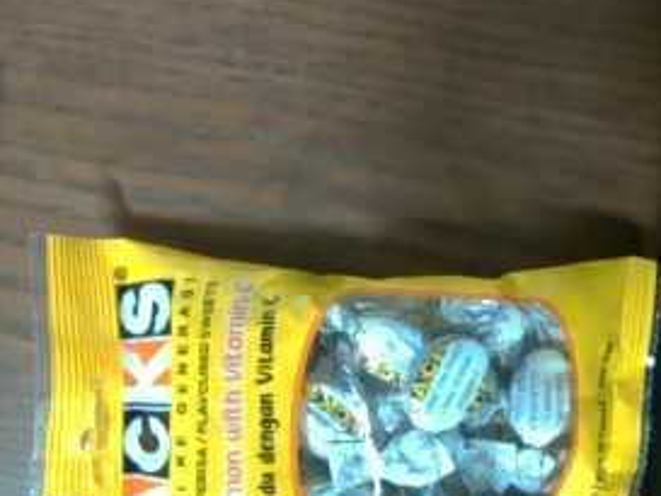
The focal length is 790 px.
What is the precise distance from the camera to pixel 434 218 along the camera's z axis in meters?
0.229

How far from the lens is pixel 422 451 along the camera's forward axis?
0.636 feet

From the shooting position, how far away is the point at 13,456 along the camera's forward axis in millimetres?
235

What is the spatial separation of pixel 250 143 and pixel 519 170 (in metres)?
0.079

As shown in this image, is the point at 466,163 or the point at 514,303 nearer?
the point at 514,303

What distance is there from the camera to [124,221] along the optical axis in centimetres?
23.4

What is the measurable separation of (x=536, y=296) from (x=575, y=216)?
0.113 feet

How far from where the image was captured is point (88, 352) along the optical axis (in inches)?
8.00

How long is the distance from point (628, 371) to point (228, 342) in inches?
4.02

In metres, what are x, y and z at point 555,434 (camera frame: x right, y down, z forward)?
(0.057, 0.047, 0.194)

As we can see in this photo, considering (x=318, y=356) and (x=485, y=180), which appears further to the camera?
(x=485, y=180)

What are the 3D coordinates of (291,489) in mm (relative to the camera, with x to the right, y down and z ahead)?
(-9, 60, 193)

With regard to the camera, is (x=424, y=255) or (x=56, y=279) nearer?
(x=56, y=279)

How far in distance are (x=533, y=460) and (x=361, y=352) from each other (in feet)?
0.167

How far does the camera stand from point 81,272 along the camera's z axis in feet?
0.678

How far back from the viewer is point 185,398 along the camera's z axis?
7.83 inches

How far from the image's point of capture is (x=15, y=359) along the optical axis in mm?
235

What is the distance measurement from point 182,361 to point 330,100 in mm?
87

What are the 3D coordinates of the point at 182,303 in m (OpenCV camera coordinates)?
(-0.037, 0.014, 0.203)

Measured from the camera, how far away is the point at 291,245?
0.231m

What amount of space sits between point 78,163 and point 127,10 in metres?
0.047
